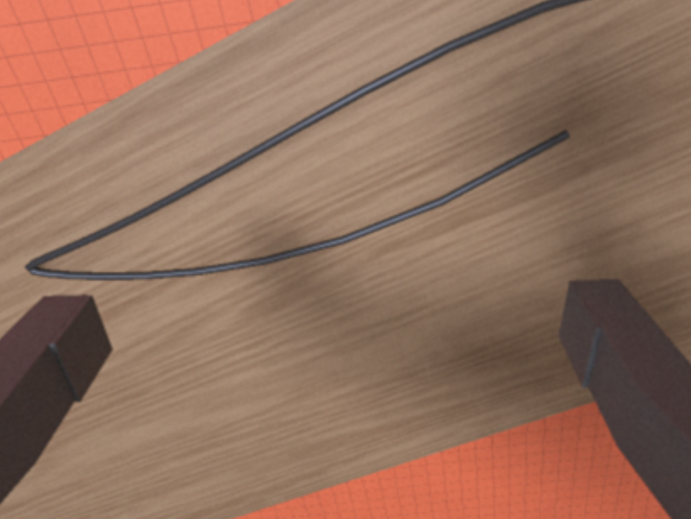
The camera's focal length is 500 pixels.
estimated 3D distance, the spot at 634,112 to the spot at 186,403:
219 mm
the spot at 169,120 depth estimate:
164 mm
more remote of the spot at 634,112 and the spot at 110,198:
The spot at 110,198
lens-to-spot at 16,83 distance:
159 mm
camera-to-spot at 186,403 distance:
242 mm
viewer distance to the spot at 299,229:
187 mm
